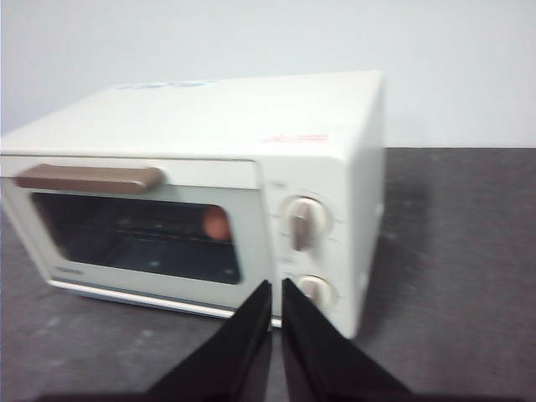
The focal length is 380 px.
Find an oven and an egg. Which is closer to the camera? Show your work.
Oven: at (208, 126), depth ≈ 31.6 cm
Egg: at (218, 223), depth ≈ 34.9 cm
Depths: 31.6 < 34.9
Closer to the camera: oven
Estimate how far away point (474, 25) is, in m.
0.560
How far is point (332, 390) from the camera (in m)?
0.066
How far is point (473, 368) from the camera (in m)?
0.318
